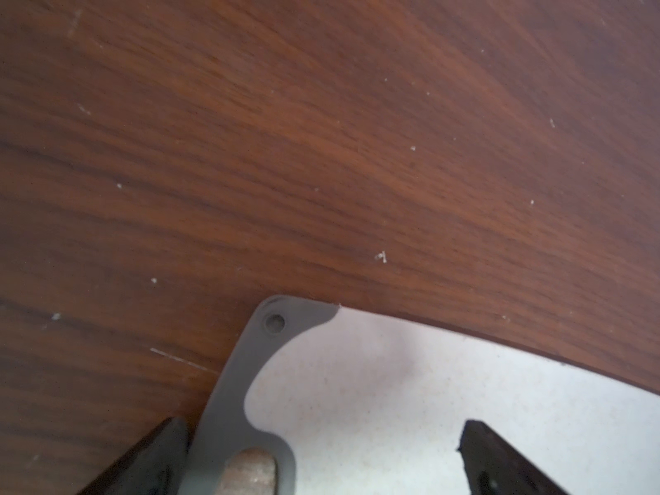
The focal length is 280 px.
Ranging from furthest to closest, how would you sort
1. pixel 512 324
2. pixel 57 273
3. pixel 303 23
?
pixel 512 324 > pixel 303 23 > pixel 57 273

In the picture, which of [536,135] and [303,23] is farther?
[536,135]

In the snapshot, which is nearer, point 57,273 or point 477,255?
point 57,273

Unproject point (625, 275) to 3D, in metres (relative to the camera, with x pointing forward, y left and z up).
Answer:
(0.160, -0.167, -0.015)

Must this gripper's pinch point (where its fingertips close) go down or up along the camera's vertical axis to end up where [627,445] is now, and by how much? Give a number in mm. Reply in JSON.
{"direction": "down", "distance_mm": 47}

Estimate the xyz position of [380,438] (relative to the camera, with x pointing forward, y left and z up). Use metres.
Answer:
(0.108, -0.020, -0.072)

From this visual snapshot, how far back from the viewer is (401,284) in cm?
11.8

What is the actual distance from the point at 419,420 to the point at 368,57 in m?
0.143

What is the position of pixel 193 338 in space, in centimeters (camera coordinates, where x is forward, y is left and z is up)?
(9.4, 4.7, -3.0)

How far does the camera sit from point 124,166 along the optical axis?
0.301 ft

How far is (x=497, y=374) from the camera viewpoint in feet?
0.420

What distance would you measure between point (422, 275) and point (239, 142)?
0.294 ft

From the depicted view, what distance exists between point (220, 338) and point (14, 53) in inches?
4.07

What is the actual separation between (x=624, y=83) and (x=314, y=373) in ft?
0.746

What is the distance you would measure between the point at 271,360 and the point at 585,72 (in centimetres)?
21.2

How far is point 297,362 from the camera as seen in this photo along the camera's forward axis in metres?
0.101

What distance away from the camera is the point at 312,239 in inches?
4.28

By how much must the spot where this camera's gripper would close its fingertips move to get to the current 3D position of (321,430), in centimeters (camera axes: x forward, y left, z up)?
(0.9, 0.1, -0.9)

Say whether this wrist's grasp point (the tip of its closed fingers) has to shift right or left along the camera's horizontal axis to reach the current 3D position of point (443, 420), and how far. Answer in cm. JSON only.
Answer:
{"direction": "right", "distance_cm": 5.1}

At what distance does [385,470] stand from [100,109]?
0.159 meters

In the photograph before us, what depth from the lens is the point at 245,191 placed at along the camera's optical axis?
0.102 m

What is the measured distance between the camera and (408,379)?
0.113 metres

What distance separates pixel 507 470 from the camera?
2.88 inches

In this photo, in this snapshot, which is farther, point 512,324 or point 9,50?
point 512,324

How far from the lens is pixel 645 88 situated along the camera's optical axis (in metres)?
0.173

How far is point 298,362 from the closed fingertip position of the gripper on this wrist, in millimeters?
20

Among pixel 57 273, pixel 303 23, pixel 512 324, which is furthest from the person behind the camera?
pixel 512 324
